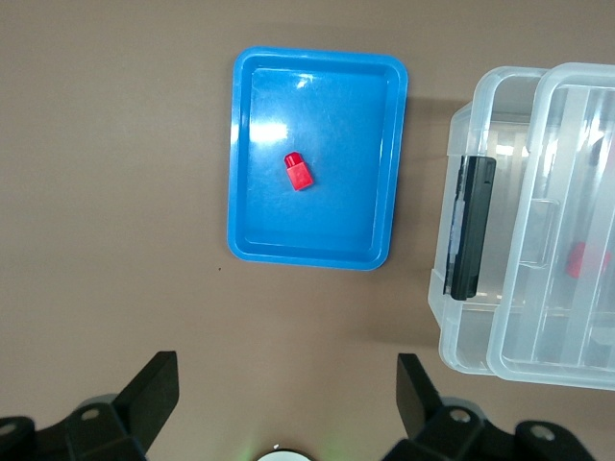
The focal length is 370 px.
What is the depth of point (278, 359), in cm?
68.0
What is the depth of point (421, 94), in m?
0.584
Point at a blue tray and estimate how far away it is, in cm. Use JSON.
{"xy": [233, 173], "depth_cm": 59.5}
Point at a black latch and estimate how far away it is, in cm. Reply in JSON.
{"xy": [473, 226], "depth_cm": 44.8}
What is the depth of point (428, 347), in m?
0.666
